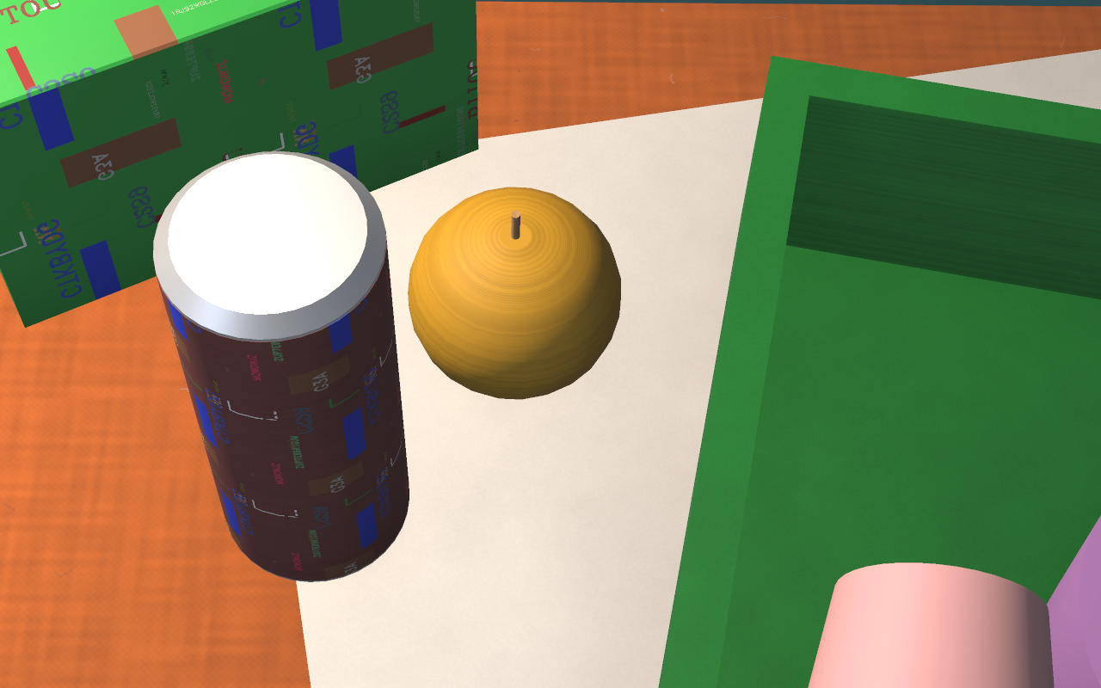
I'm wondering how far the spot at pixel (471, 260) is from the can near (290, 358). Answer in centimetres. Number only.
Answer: 10.6
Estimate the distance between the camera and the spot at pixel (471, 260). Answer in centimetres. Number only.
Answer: 50.2
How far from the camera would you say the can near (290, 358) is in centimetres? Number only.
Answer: 40.6
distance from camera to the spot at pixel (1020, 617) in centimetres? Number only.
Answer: 43.0
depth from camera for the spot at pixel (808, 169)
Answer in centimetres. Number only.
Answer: 53.9
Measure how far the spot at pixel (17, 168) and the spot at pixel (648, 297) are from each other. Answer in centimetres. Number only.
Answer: 19.3
